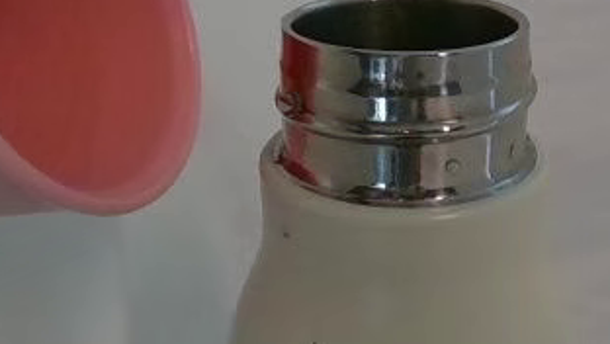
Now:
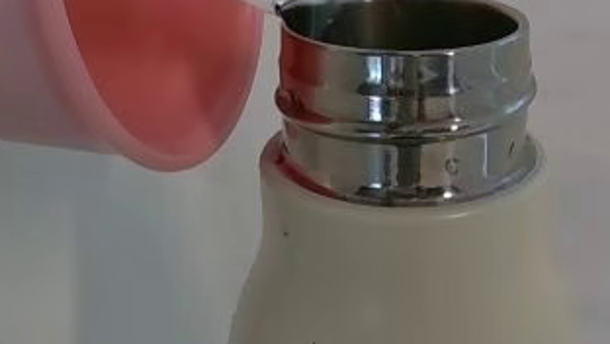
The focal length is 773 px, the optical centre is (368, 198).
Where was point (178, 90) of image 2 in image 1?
[128, 141]
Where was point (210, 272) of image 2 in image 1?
hidden
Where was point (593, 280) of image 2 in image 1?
out of view
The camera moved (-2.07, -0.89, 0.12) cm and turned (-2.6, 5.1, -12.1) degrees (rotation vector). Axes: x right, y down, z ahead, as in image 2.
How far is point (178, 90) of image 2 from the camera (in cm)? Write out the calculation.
Same point in image 1: (128, 141)
Lens distortion: small
Corrected for the turn = (128, 141) rotated by (2.6, -5.1, 12.1) degrees = (71, 45)
Parallax in x = 71 − 178 = -107 px
Pixels from centre = 71 − 368 = -297 px
Depth = (focal length × move right − pixels from centre × move ahead) ÷ parallax = (773 × (-2.07) − (-297) × 0.12) ÷ (-107) = (-1600.11 − (-35.64)) ÷ (-107) = -1564.47 ÷ (-107) = 14.6 cm
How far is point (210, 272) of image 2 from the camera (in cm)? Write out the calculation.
Same point in image 1: hidden, so can't triangulate
Depth ≈ 31.6 cm
